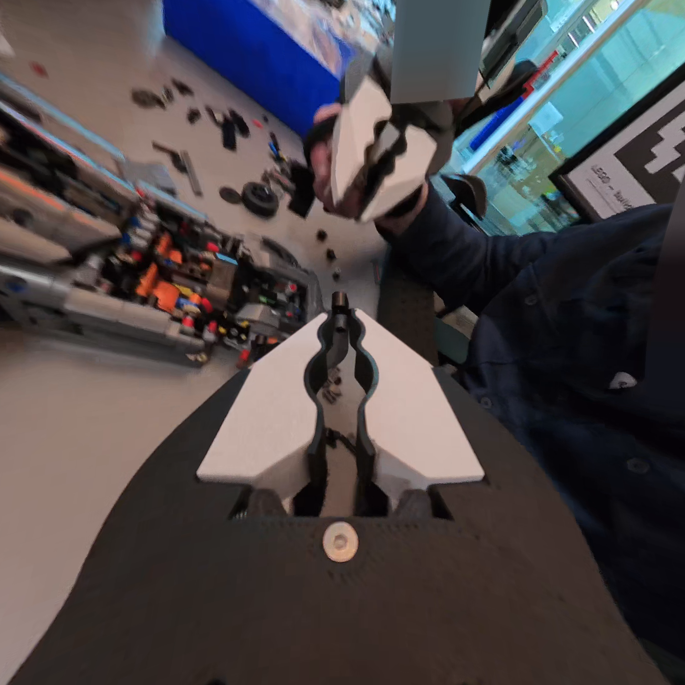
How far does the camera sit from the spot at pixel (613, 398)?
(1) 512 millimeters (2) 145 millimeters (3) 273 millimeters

3

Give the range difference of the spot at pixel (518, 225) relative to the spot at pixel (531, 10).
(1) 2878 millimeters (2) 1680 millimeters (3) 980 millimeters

1

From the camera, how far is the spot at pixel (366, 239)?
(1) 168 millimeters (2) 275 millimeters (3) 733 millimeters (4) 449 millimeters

4

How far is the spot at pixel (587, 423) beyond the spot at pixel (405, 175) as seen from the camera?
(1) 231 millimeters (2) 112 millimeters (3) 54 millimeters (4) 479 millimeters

2

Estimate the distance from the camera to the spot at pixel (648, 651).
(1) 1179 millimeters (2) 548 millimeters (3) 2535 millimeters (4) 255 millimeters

4

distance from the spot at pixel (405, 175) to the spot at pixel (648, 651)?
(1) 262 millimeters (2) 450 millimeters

2

